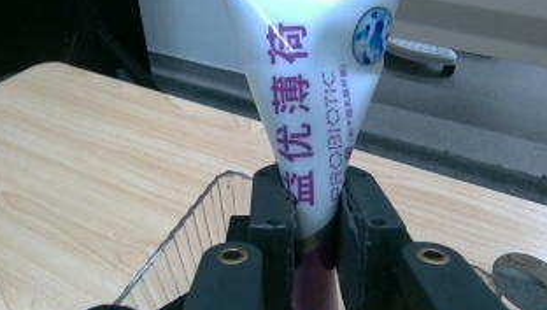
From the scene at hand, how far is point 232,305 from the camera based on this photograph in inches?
2.25

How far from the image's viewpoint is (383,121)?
4.839 feet

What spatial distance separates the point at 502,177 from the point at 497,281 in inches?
45.58

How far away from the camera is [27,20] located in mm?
1302

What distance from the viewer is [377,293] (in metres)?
0.076

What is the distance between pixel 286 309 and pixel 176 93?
1.609 metres

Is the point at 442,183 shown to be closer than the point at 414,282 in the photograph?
No

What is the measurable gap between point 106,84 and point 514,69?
6.403ft

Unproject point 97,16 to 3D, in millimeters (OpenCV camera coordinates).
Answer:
(-589, -463, 1294)

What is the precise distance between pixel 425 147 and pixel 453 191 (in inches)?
43.65

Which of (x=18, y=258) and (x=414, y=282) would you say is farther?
(x=18, y=258)

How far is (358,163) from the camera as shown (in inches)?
13.61

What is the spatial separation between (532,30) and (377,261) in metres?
1.279

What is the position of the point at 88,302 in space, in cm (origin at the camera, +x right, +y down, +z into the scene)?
(-11.7, 9.4, 23.8)

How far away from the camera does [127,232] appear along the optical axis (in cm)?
28.1

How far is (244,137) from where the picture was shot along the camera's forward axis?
1.219 ft

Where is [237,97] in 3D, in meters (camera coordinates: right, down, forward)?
(-0.147, -0.237, 1.584)

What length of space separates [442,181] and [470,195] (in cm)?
2.5

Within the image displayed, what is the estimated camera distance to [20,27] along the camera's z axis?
1.298m

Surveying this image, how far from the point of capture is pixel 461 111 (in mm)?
1534

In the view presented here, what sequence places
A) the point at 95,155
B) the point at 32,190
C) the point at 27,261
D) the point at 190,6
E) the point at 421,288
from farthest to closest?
1. the point at 190,6
2. the point at 95,155
3. the point at 32,190
4. the point at 27,261
5. the point at 421,288

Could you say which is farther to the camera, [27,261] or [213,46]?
[213,46]

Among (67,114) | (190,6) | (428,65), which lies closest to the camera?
(67,114)
